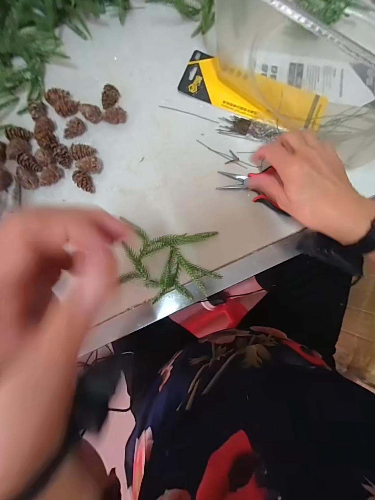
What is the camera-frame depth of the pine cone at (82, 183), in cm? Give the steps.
Opposite edges: (73, 171), (94, 192)
True span parallel to the image plane ~ 4.2 cm
Span in the image = sqrt((94 - 73)**2 + (192 - 171)**2) = 30 px
Focal length ~ 240 px
Depth = focal length * true span / span in the image = 240 * 4.2 / 30 = 33.6 cm
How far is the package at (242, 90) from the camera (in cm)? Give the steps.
Opposite edges: (185, 70), (321, 120)
True span parallel to the image plane ~ 22.3 cm
Span in the image = sqrt((321 - 185)**2 + (120 - 70)**2) = 145 px
Depth = focal length * true span / span in the image = 240 * 22.3 / 145 = 36.9 cm
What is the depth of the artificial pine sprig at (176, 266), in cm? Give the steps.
Opposite edges: (120, 277), (221, 277)
True span parallel to the image plane ~ 13.4 cm
Span in the image = 221 - 120 = 101 px
Depth = focal length * true span / span in the image = 240 * 13.4 / 101 = 31.8 cm
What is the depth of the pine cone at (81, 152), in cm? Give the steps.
Opposite edges: (69, 151), (96, 151)
True span parallel to the image plane ~ 3.9 cm
Span in the image = 96 - 69 = 27 px
Depth = focal length * true span / span in the image = 240 * 3.9 / 27 = 34.7 cm
